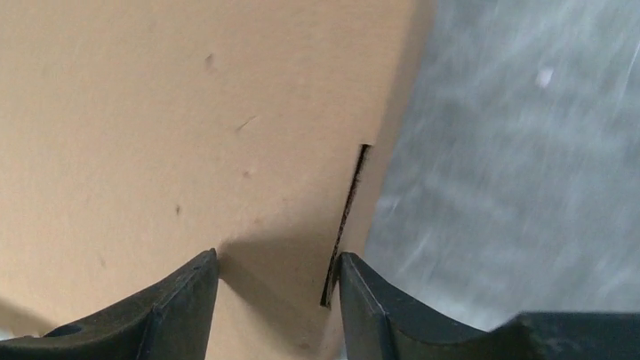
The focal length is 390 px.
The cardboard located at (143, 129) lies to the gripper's left.
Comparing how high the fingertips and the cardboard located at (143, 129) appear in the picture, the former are lower.
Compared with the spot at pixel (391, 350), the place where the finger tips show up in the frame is higher.
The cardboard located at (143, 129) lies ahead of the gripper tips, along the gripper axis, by 4.4 centimeters.
